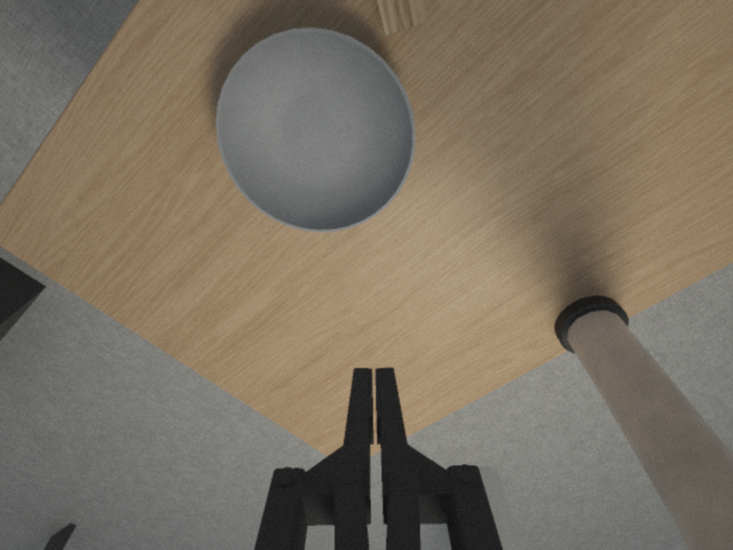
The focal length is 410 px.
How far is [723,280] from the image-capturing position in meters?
1.323

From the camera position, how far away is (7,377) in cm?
157.5

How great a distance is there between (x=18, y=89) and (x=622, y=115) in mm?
1328

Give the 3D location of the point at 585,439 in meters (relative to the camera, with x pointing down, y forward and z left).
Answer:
(0.716, 1.767, -0.956)

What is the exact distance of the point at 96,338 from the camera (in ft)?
4.811

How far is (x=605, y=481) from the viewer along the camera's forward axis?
1939 millimetres

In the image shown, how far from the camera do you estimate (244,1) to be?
36.5 cm

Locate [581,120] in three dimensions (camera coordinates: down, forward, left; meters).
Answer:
(-0.159, 0.419, -0.222)

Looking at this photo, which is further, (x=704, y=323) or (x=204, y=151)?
(x=704, y=323)

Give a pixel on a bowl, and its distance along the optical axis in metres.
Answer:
(315, 130), 0.421 metres

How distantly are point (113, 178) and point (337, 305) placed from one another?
11.81 inches

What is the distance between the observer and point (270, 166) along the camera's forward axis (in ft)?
1.424

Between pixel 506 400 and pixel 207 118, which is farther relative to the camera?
pixel 506 400

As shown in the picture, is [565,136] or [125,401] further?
[125,401]

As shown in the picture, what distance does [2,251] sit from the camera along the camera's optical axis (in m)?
1.275

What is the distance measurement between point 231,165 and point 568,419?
5.820 feet

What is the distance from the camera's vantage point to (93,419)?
5.604 ft

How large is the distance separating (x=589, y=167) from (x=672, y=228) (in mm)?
142
